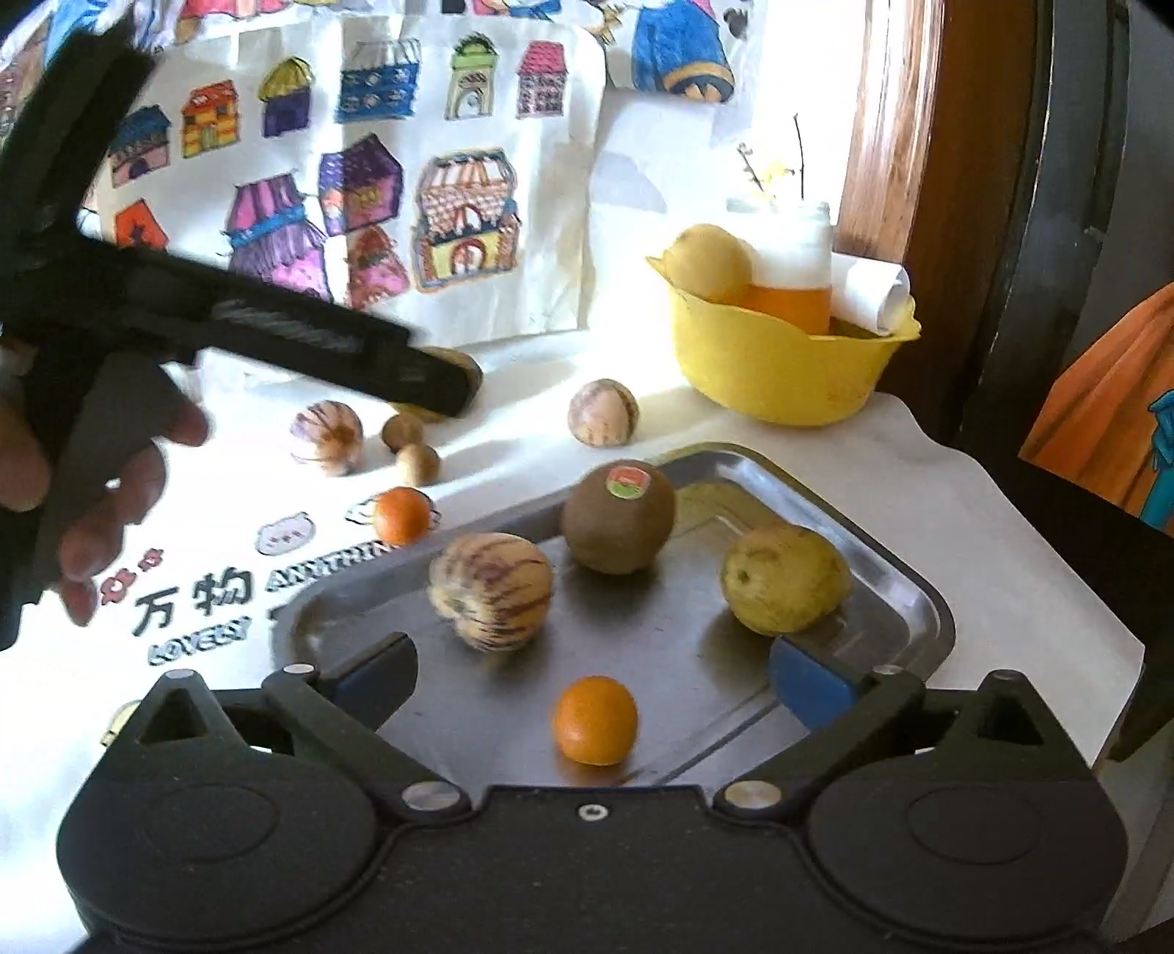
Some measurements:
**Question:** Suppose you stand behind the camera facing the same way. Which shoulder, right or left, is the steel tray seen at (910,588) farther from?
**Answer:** left

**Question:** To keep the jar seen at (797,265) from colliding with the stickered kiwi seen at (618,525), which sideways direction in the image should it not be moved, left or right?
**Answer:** left

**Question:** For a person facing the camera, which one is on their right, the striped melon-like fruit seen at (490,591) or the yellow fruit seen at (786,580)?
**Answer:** the striped melon-like fruit

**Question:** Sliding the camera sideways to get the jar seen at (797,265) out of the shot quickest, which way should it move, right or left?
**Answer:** left

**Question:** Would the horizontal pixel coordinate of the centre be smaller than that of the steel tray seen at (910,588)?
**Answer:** yes

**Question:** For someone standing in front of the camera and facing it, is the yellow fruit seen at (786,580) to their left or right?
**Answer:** left

